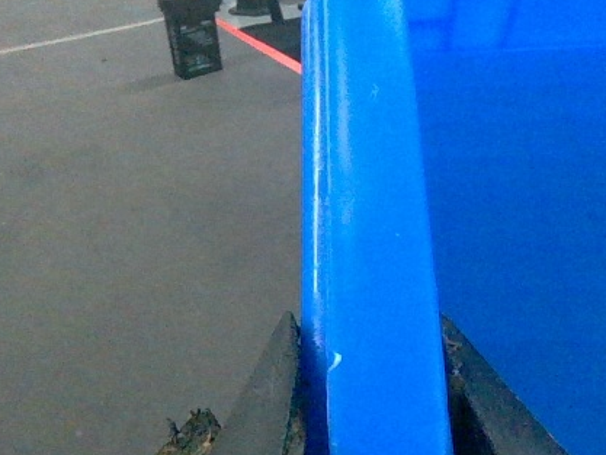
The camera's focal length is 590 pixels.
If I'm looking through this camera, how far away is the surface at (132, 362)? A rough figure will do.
Depth: 47 cm.

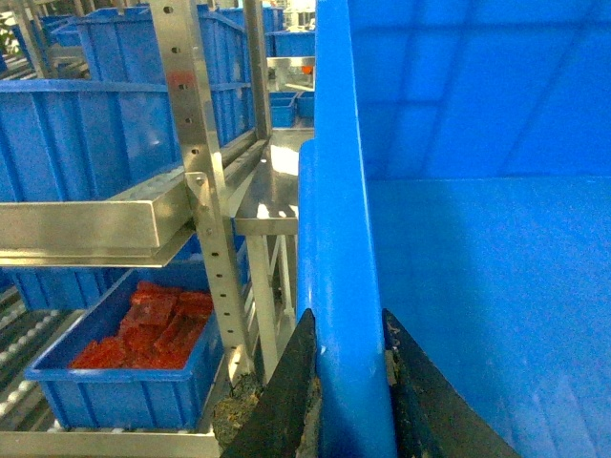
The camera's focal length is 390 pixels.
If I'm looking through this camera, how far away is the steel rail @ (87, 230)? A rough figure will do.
Depth: 51 cm.

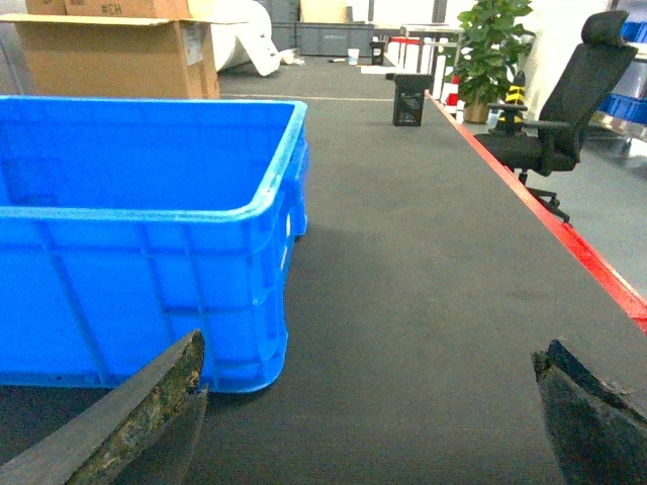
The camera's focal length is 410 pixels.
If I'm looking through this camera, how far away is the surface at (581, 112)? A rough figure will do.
Depth: 202 cm.

